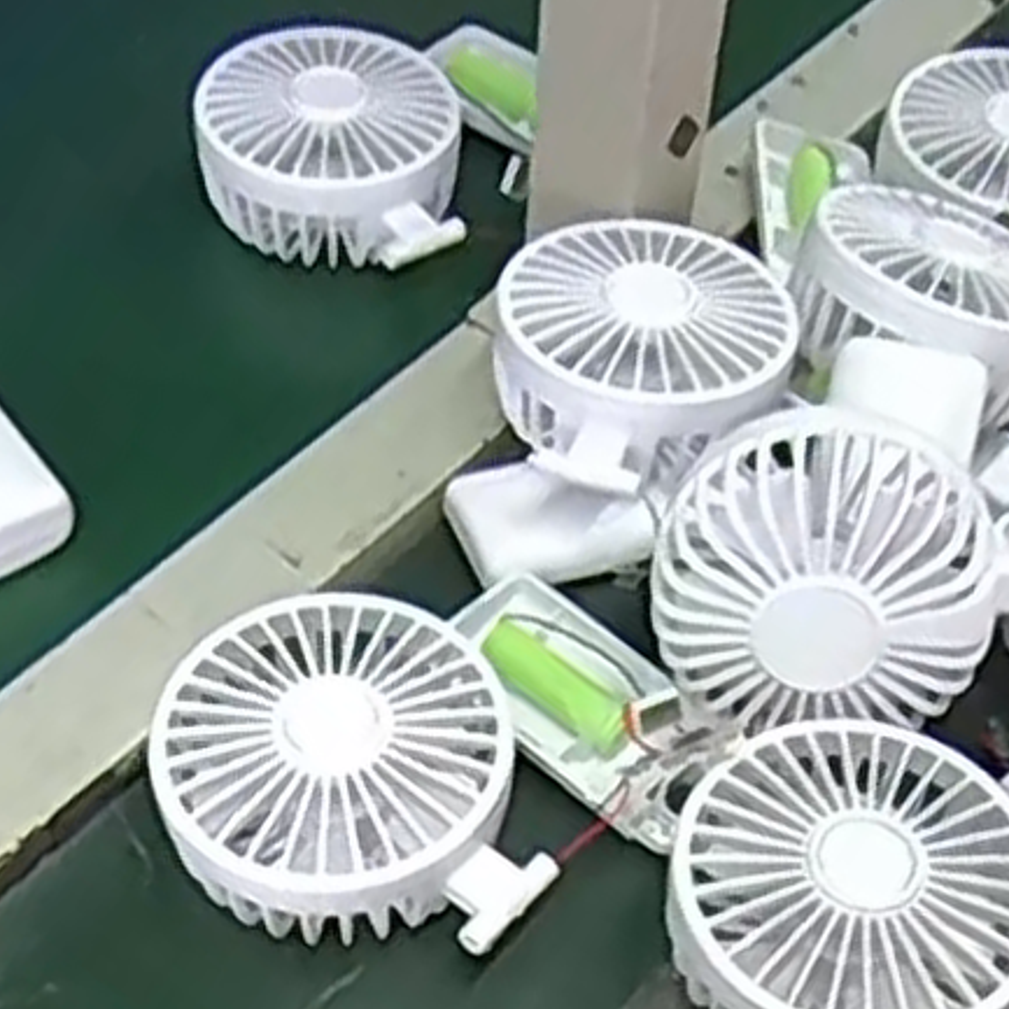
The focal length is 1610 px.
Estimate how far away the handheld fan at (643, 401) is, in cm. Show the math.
Edge pixels: (621, 219), (621, 572)
Actual span ≈ 10.5 cm
Span in the image = 572 - 219 = 353 px
Distance = focal length · actual span / span in the image = 1610 · 10.5 / 353 = 47.9 cm
